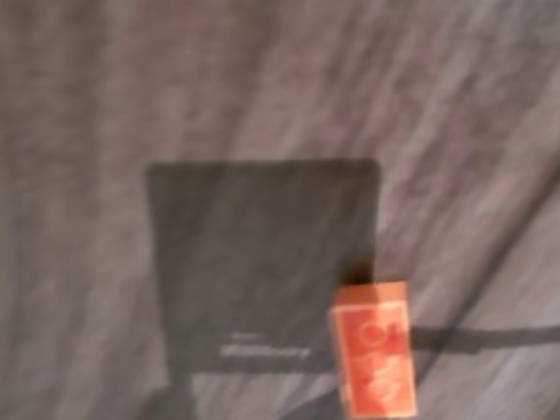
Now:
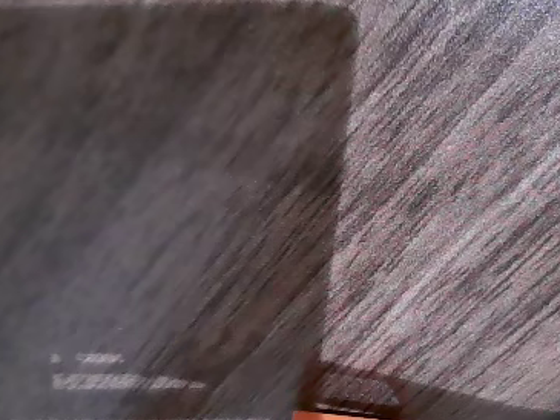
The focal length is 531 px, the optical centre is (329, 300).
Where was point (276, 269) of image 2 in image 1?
[302, 207]
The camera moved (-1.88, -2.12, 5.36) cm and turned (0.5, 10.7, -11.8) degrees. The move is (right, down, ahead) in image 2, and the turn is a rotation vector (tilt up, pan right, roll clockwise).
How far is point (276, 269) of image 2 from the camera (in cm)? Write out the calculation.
Same point in image 1: (302, 207)
Lens distortion: small
Without the rotation = (302, 207) rotated by (-0.5, -10.7, 11.8) degrees = (221, 196)
Disparity in y = 196 - 269 = -73 px
Pixels from centre = 196 - 300 = -104 px
Depth = (focal length × move down - pixels from centre × move ahead) / disparity = (531 × (-2.12) - (-104) × 5.36) / (-73) = (-1125.72 - (-557.44)) / (-73) = -568.28 / (-73) = 7.8 cm
